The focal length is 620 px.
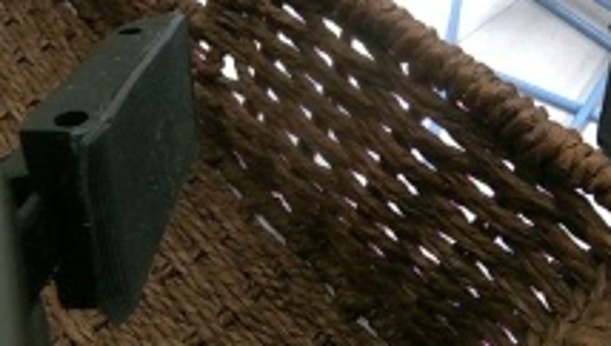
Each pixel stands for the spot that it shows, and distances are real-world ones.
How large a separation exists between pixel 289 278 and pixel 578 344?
0.454ft

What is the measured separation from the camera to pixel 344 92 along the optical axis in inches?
6.51

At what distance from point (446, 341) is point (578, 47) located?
199mm

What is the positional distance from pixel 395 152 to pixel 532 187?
0.040 meters

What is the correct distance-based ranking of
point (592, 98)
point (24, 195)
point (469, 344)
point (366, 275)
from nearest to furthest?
point (24, 195), point (469, 344), point (366, 275), point (592, 98)

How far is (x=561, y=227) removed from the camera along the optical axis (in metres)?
0.126

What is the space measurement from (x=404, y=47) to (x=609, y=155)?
0.050m

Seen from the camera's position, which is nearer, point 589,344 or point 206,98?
point 589,344

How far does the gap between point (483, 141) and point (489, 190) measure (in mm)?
14

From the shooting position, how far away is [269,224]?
0.783 feet

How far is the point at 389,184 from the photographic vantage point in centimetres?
16.5

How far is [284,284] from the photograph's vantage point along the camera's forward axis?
0.727 feet

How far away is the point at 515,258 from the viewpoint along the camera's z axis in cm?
14.1

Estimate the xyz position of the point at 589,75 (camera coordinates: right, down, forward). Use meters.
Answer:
(0.144, -0.049, 0.299)

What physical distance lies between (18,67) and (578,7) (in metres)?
0.287

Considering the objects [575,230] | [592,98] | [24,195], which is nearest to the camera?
[24,195]

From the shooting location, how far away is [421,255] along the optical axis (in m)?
0.170

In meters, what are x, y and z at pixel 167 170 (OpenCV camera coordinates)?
(-0.022, -0.001, 0.101)

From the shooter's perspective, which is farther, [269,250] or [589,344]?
[269,250]

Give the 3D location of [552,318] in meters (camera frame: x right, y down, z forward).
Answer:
(0.055, 0.032, 0.137)

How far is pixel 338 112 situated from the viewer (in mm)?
170

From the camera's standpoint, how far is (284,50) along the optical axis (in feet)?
0.586

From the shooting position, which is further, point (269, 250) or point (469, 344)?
point (269, 250)
